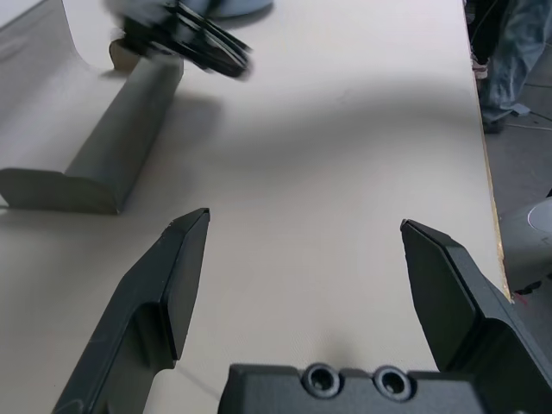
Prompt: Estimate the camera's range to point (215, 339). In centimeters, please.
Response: I'd estimate 13.4 centimeters.

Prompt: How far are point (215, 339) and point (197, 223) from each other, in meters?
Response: Approximately 0.052 meters.

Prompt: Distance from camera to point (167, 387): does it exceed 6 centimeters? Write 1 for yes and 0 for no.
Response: 1

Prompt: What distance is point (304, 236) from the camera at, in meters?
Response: Point (304, 236) sits about 0.174 meters away.

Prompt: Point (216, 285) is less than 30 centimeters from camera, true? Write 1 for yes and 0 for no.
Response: 1

